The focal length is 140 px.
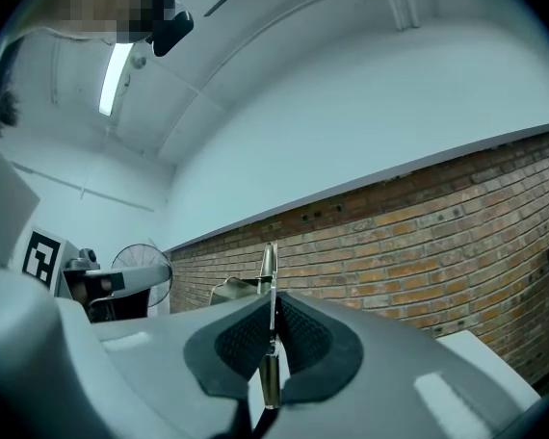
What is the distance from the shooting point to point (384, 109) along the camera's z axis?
0.536 meters

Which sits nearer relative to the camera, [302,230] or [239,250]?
[302,230]

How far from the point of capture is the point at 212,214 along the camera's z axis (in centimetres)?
121.2

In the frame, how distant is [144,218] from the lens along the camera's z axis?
2000mm

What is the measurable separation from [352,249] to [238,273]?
822mm

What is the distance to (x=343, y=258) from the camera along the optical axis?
0.657 metres

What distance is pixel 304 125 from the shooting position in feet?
2.714

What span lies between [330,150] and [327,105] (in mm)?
383

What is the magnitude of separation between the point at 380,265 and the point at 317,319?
0.674 metres

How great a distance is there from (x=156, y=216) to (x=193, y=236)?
59.91 inches

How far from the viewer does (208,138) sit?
1.866 m

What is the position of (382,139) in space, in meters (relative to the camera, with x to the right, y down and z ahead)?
(0.500, -0.374, 0.529)

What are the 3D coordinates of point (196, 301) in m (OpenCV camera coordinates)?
(-0.838, 0.887, 1.339)

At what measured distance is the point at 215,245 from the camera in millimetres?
1335

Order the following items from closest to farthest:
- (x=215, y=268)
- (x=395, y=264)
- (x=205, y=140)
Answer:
(x=395, y=264), (x=215, y=268), (x=205, y=140)

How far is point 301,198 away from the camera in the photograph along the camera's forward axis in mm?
726

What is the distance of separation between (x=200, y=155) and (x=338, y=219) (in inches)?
78.36

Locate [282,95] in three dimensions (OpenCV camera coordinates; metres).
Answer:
(0.070, -1.103, 1.064)

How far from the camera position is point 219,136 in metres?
1.623

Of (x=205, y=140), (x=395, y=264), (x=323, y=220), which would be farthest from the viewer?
(x=205, y=140)

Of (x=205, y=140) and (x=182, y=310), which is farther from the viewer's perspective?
(x=205, y=140)

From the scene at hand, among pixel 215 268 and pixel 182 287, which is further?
pixel 182 287

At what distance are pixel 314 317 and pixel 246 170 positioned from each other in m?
1.108
